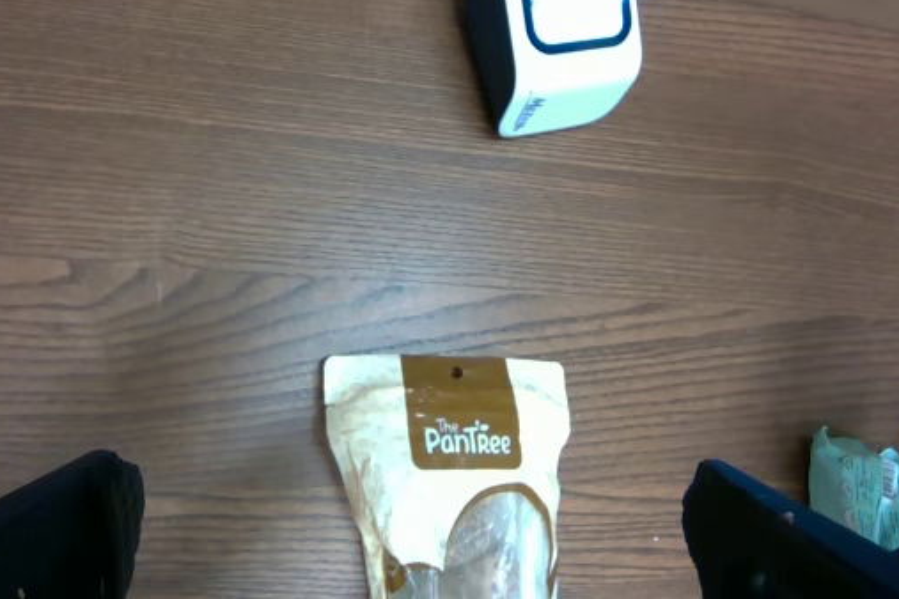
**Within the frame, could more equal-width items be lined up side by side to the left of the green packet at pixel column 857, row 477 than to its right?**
yes

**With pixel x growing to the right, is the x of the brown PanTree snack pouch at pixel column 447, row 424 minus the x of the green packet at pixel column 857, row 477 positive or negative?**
negative

